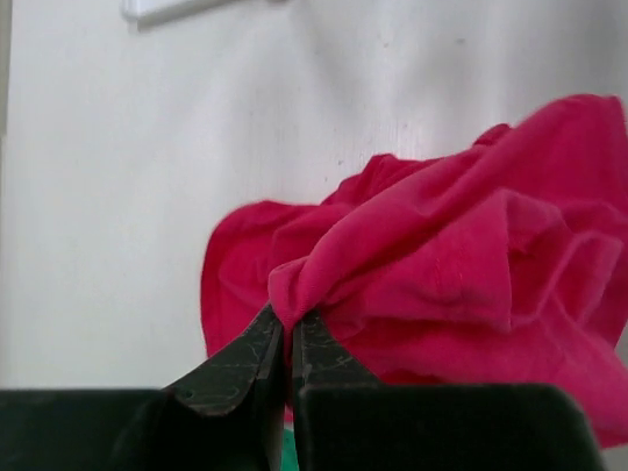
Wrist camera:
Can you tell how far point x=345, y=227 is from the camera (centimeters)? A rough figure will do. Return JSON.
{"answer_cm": 14}
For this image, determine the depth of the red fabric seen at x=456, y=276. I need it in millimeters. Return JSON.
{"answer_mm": 152}
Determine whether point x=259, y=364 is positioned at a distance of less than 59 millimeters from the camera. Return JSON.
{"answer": false}
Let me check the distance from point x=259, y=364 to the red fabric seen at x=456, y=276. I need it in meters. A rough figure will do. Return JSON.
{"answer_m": 0.09}
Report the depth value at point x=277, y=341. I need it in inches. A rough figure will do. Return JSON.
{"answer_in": 4}
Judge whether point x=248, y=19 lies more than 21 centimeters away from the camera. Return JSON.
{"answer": true}
